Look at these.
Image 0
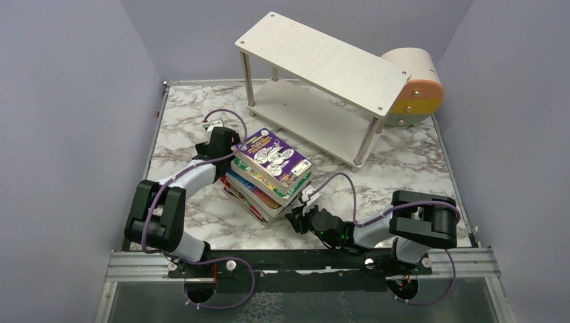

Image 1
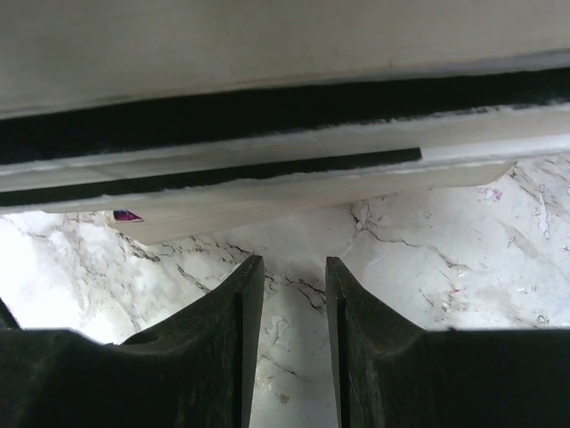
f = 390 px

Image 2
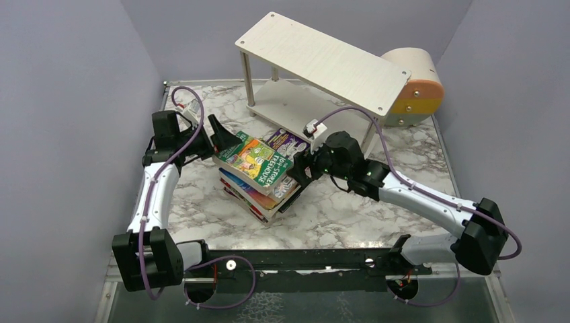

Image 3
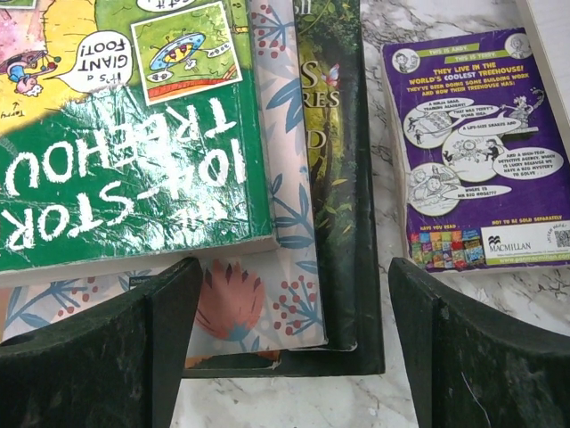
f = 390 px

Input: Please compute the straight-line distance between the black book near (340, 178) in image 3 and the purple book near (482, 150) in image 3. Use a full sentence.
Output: The estimated distance from the purple book near (482, 150) in image 3 to the black book near (340, 178) in image 3 is 15.1 cm.
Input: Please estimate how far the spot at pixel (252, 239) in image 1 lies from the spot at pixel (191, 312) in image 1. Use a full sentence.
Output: The spot at pixel (252, 239) in image 1 and the spot at pixel (191, 312) in image 1 are 9.3 cm apart.
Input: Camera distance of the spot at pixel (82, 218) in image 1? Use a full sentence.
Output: The picture puts the spot at pixel (82, 218) in image 1 at a depth of 21.2 cm.
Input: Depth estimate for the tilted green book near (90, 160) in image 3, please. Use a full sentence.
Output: The tilted green book near (90, 160) in image 3 is at a depth of 14.1 cm.
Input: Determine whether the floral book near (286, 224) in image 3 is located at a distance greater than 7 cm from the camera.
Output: yes
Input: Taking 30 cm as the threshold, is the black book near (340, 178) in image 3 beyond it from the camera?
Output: no
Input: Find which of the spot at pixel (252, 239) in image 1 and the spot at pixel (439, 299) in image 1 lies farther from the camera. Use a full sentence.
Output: As for the spot at pixel (252, 239) in image 1 and the spot at pixel (439, 299) in image 1, the farther away is the spot at pixel (252, 239) in image 1.
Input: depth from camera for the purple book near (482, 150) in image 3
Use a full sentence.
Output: The camera is separated from the purple book near (482, 150) in image 3 by 28.9 cm.
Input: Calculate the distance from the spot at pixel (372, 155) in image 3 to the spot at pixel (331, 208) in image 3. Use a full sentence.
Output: The straight-line distance between the spot at pixel (372, 155) in image 3 and the spot at pixel (331, 208) in image 3 is 15.0 cm.
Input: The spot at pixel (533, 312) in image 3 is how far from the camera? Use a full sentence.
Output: The distance between the lens and the spot at pixel (533, 312) in image 3 is 27.6 cm.
